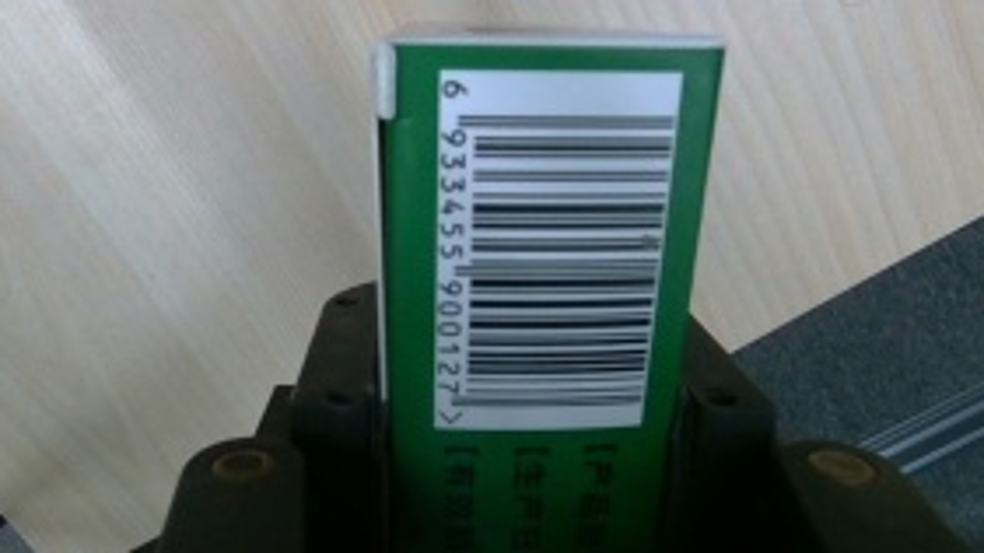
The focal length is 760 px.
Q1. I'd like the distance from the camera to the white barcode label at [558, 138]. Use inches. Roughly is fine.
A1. 3 inches or so.

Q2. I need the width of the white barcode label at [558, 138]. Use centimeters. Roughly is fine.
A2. Around 2 centimeters, I'd say.

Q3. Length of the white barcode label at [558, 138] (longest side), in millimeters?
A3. Probably 35 millimeters.

